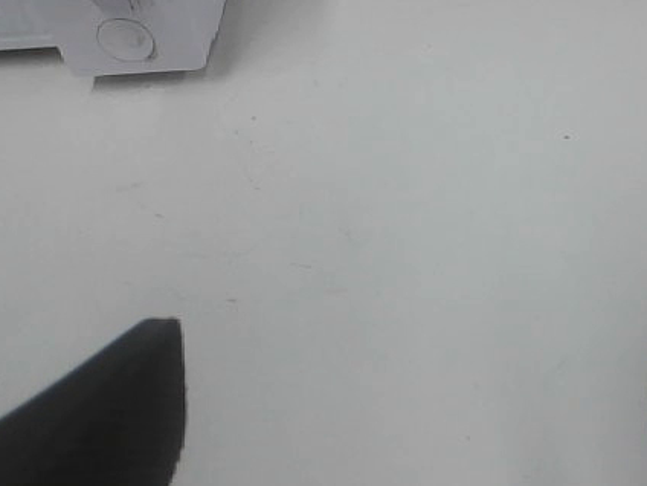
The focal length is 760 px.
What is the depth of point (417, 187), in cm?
47.1
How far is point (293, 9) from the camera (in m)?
0.596
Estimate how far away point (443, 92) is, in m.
0.528
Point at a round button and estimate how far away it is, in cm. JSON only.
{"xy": [127, 40], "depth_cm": 50.6}
